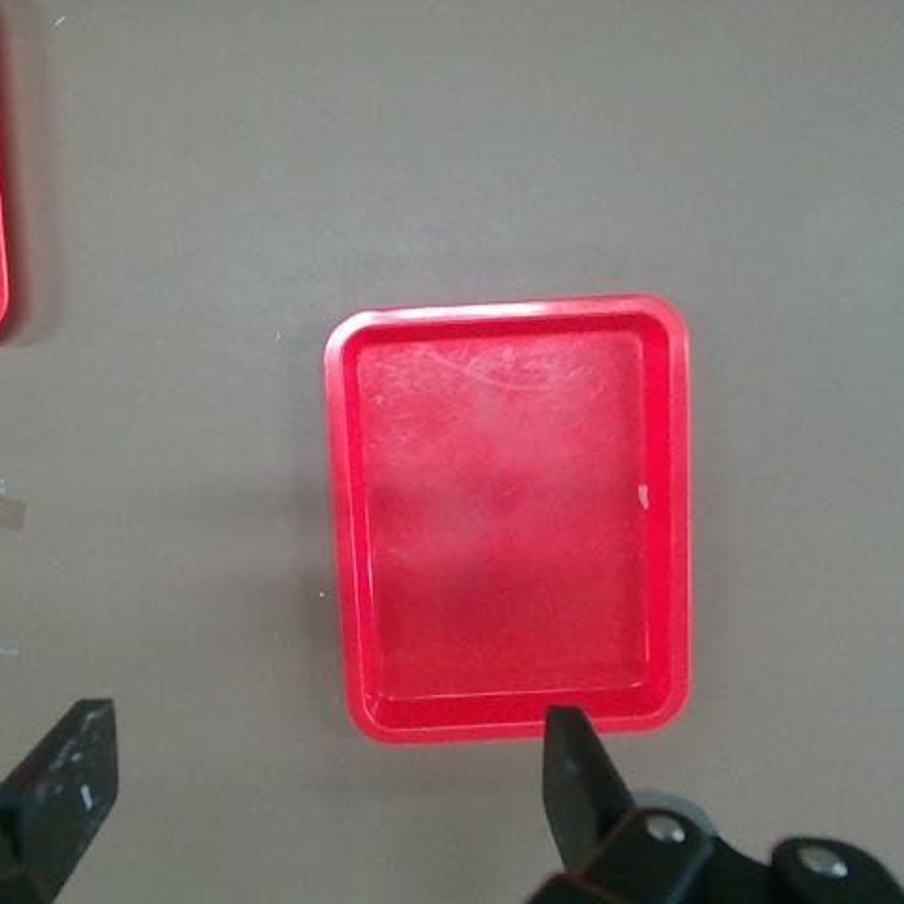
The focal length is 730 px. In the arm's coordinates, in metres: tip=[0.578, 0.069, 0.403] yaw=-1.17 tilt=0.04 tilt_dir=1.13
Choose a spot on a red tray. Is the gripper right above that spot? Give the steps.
Red tray: pixel (513, 437)
Spot straight below the gripper: (379, 485)
Gap right in the picture ≈ 0.104 m
Gap up in the picture ≈ 0.035 m
Picture right, in the arm's axes = (cos(yaw), sin(yaw)) = (cos(-1.17), sin(-1.17)) = (0.390, -0.921)
Picture up, in the arm's axes = (-sin(yaw), cos(yaw)) = (0.921, 0.390)
Move = gap right × picture right + gap up × picture up = 0.104 × (0.390, -0.921) + 0.035 × (0.921, 0.390) = (0.073, -0.082) m
New position = tip + move = (0.578, 0.069) + (0.073, -0.082) = (0.651, -0.013) m
Length of the move = √(0.073² + (-0.082)²) = 0.110 m
Lined up (within 0.02 m)? 0.110 ≥ 0.02, so no
